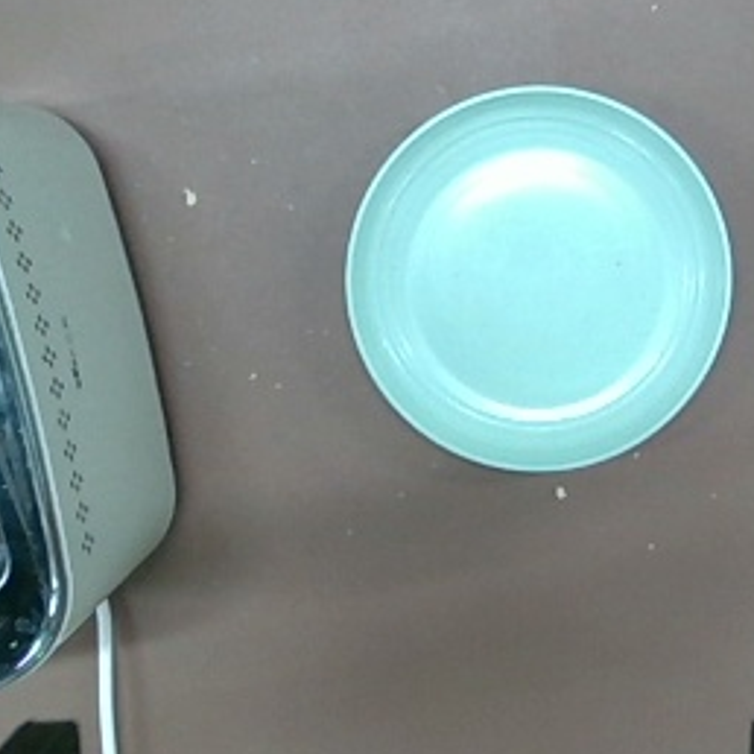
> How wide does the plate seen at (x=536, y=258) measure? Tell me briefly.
Probably around 197 millimetres.
